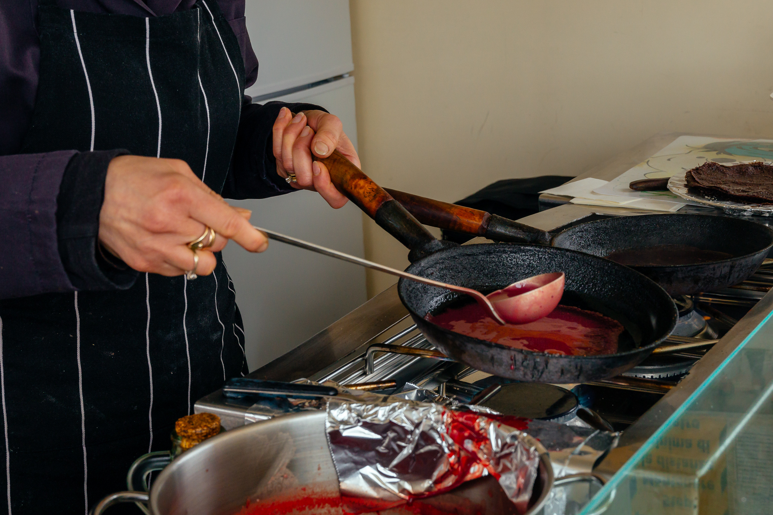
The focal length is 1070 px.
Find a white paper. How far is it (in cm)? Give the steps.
Position in the image: (606, 200)
Endpoints: (543, 191), (682, 206)
Apparent size = sqrt((682 - 543)^2 + (206 - 191)^2) = 140 px
Physical size ≈ 18.0 cm
Depth = focal length * physical size / apparent size = 1070 * 18.0 / 140 = 137.6 cm
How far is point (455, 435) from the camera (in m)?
0.757
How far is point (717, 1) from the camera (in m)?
1.693
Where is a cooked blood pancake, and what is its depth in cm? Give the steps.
Position in the image: (539, 332)
Endpoints: (427, 320), (617, 337)
Apparent size = sqrt((617 - 427)^2 + (337 - 320)^2) = 191 px
Physical size ≈ 15.9 cm
Depth = focal length * physical size / apparent size = 1070 * 15.9 / 191 = 89.1 cm
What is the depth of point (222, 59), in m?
1.138
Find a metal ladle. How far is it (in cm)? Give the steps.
Position in the image: (503, 299)
Endpoints: (253, 225), (557, 304)
Apparent size = sqrt((557 - 253)^2 + (304 - 225)^2) = 314 px
Physical size ≈ 25.8 cm
Depth = focal length * physical size / apparent size = 1070 * 25.8 / 314 = 87.9 cm
